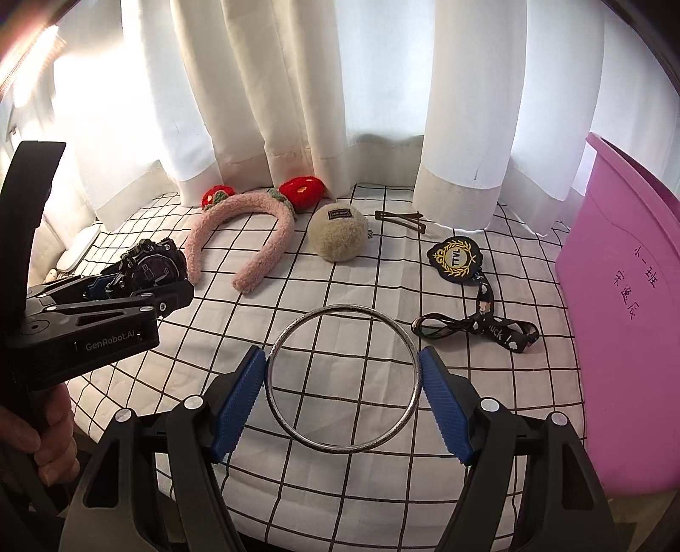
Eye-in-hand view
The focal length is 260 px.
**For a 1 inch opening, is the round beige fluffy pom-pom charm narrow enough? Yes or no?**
No.

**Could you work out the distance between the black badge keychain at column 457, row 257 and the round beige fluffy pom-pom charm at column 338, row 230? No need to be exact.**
5 inches.

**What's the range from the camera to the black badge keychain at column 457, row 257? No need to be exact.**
10 inches.

